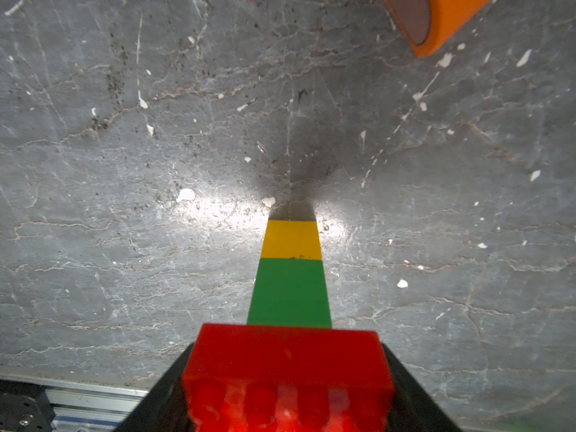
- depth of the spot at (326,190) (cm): 14.8
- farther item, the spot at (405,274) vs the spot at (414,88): spot at (405,274)
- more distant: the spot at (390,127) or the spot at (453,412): spot at (453,412)
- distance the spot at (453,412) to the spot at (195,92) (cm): 34.9
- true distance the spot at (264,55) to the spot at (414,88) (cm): 7.8
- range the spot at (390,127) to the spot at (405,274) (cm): 9.8
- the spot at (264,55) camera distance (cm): 11.9
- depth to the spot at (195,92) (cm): 12.7
